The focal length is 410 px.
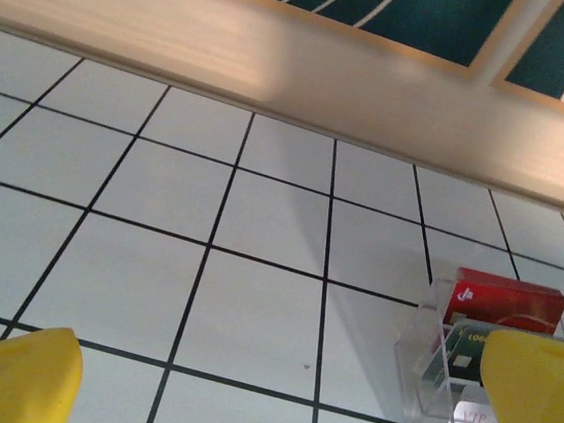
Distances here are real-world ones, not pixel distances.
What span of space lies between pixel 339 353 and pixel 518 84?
1.171 ft

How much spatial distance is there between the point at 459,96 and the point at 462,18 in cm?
8.7

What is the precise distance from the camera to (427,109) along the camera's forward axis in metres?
0.476

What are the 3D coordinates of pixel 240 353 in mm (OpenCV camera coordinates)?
(-28, 96, 278)

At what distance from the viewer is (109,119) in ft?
1.285

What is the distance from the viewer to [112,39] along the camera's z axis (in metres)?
0.461

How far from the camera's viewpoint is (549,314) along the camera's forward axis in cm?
28.9

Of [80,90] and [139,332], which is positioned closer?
[139,332]

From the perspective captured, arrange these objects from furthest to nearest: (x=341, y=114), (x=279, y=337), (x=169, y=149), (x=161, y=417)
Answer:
(x=341, y=114), (x=169, y=149), (x=279, y=337), (x=161, y=417)

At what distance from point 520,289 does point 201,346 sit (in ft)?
0.732

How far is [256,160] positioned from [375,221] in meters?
0.133

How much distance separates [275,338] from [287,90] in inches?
11.82

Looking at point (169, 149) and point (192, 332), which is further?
point (169, 149)

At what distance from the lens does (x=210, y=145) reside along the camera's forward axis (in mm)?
408

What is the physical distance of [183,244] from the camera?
32.3cm

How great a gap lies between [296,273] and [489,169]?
12.98 inches

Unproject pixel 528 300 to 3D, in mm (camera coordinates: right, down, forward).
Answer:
(172, 62, 286)

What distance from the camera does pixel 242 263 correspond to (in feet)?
1.072

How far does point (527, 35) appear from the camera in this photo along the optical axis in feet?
1.342

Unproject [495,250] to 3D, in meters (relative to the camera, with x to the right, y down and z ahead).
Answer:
(0.222, 0.041, 0.426)

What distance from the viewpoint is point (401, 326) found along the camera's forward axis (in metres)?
0.331

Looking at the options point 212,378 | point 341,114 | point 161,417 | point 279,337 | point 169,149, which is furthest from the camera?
point 341,114

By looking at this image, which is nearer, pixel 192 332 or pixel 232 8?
pixel 192 332
